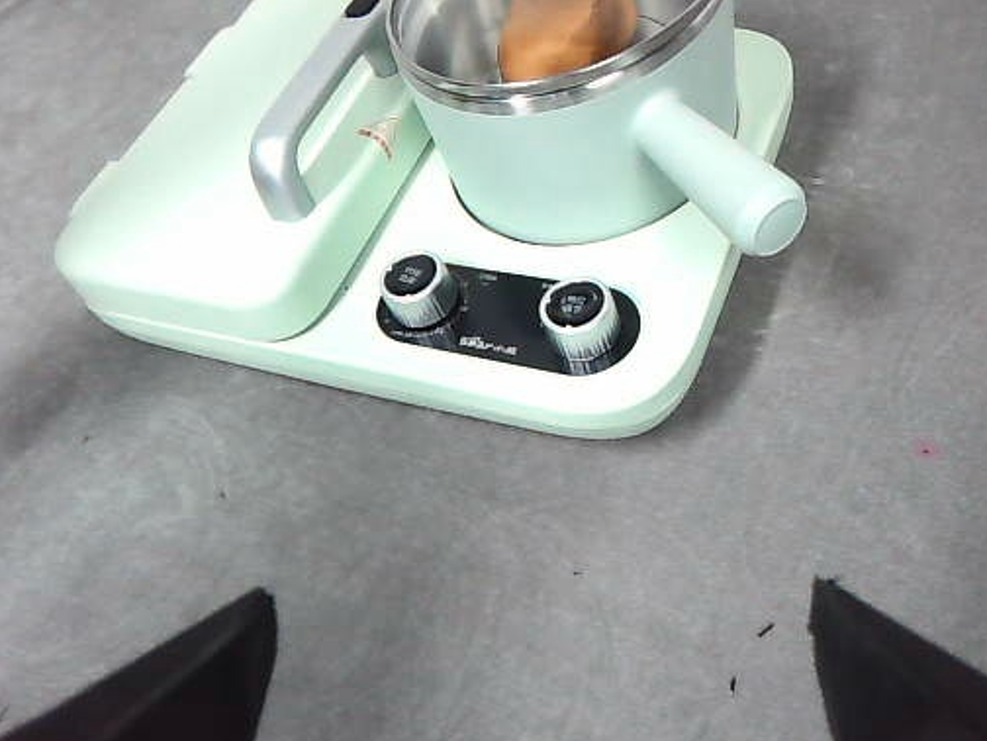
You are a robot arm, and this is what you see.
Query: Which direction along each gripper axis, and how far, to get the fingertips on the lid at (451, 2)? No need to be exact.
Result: It needs 4 cm to the left, 10 cm up and 35 cm forward.
